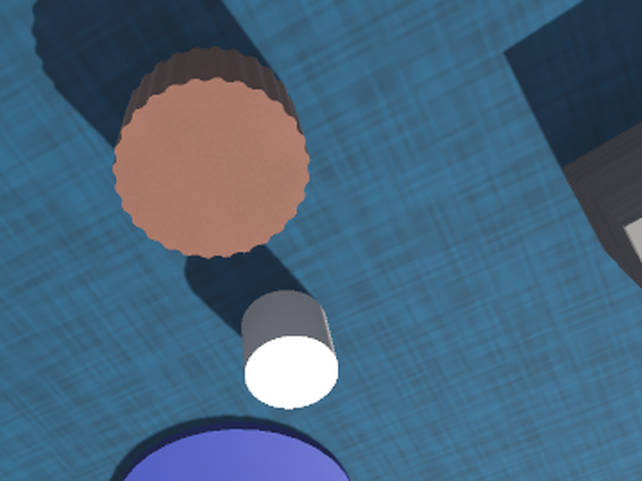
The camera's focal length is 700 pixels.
What distance separates the cap at <211, 154> from the camera (mm)? A rough figure will do. Format: JSON
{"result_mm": 178}

Depth of the spot at pixel <401, 451> from the viewer (mm)? A rough figure will do. Format: JSON
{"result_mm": 285}

Is distance camera to the spot at pixel <77, 108> smaller than 300 mm? Format: JSON
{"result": true}

